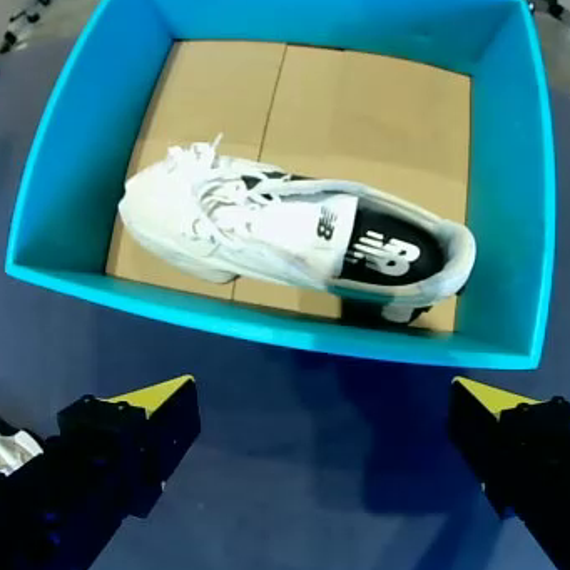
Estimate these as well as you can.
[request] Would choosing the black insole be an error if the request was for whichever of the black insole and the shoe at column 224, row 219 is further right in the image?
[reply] No.
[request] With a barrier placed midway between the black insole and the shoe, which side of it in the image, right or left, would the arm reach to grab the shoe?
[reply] Left.
